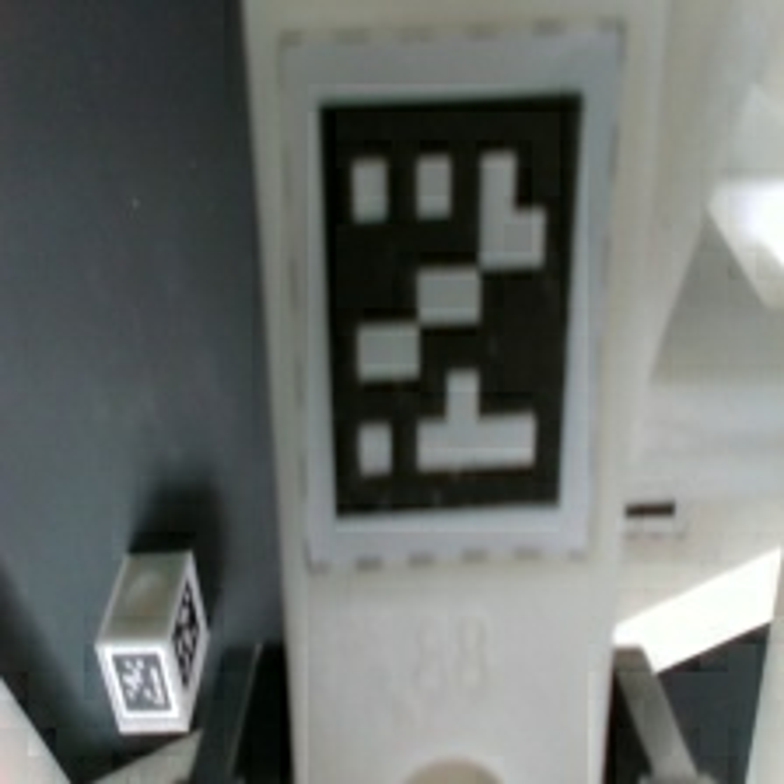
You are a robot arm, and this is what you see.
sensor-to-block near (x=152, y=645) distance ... 0.224 m
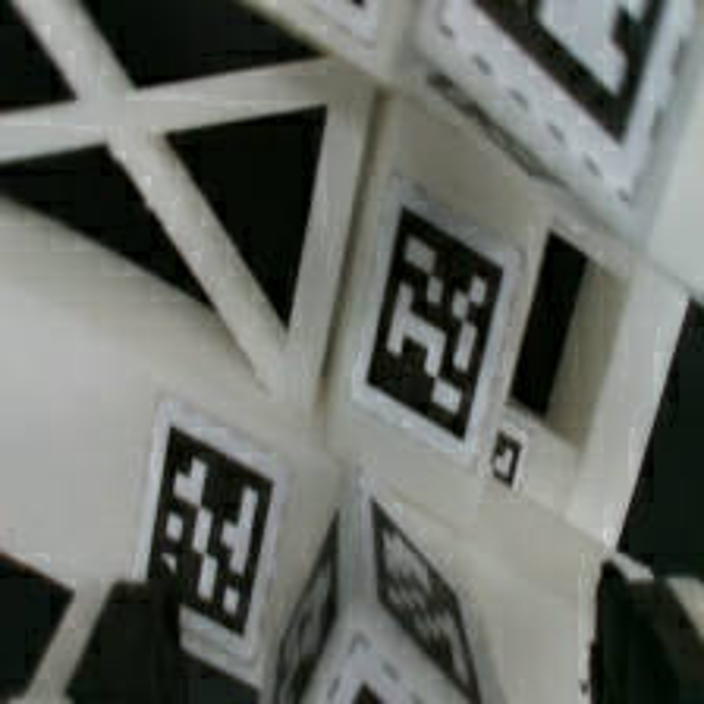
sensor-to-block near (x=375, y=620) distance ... 0.069 m
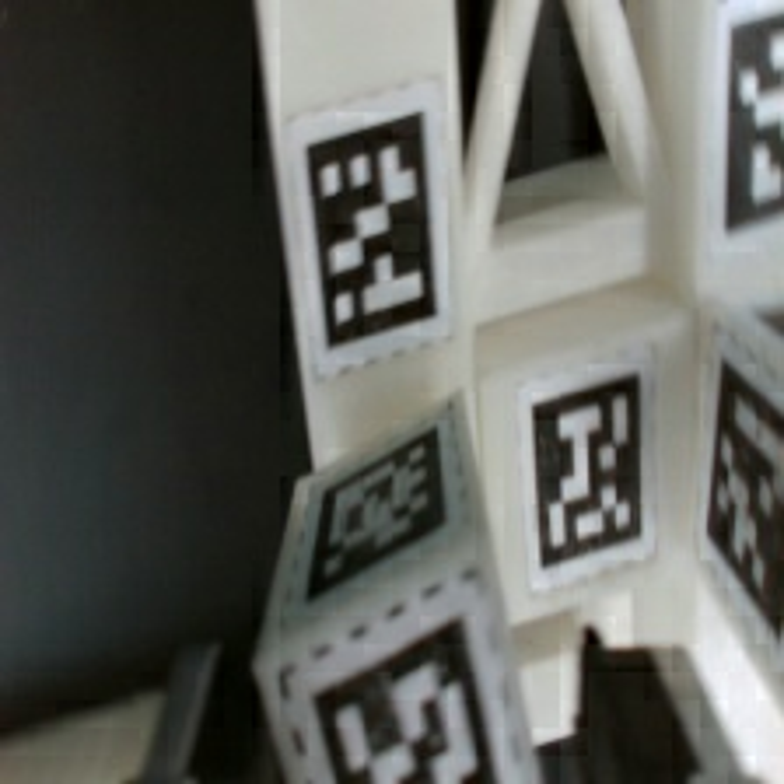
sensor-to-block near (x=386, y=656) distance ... 0.070 m
